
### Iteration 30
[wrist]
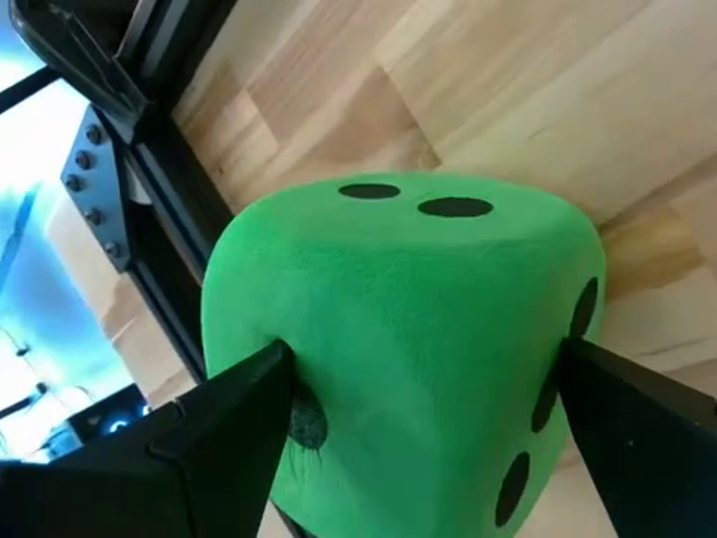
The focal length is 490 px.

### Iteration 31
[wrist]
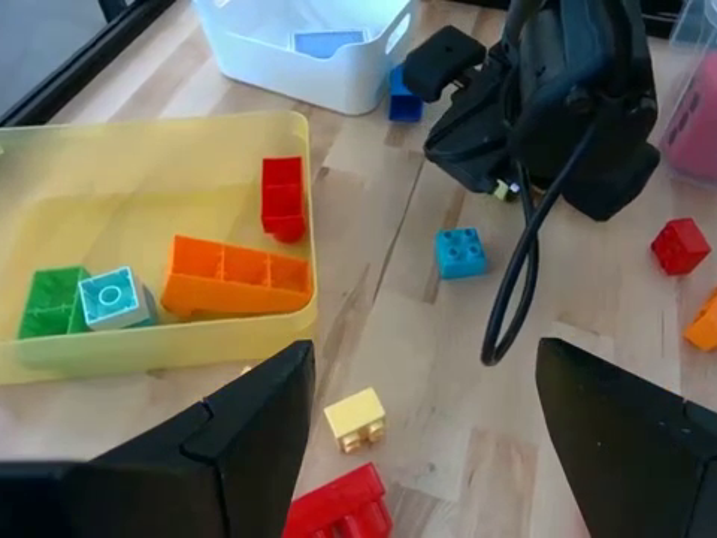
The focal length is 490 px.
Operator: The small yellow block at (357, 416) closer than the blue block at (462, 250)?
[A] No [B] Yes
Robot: B
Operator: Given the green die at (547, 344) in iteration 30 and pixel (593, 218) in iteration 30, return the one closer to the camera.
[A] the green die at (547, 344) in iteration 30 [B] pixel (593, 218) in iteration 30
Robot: A
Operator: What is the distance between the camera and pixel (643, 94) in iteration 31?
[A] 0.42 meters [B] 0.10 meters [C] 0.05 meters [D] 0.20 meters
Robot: D
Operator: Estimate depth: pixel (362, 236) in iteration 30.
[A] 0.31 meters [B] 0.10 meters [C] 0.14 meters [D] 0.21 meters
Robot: B
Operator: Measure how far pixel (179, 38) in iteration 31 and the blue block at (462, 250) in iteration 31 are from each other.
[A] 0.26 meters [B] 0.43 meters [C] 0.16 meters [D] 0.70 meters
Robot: B
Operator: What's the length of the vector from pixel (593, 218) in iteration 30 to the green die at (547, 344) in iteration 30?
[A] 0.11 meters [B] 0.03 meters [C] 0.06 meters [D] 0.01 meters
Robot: C
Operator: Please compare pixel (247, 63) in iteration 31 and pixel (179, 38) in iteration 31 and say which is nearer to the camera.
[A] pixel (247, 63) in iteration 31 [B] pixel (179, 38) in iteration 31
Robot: A
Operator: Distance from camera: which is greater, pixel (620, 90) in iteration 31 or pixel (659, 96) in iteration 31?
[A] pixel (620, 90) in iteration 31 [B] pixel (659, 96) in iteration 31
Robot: B
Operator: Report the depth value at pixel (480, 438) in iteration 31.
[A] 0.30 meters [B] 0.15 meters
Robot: A
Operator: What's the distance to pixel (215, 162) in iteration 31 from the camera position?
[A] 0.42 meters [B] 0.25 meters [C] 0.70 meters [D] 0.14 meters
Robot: A
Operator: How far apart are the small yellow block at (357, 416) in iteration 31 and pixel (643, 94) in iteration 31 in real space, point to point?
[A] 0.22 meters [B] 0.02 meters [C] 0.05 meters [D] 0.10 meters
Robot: A
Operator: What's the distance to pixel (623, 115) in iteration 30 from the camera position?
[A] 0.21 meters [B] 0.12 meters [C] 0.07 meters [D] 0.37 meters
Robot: B
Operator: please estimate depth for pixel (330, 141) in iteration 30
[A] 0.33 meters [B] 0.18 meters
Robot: B
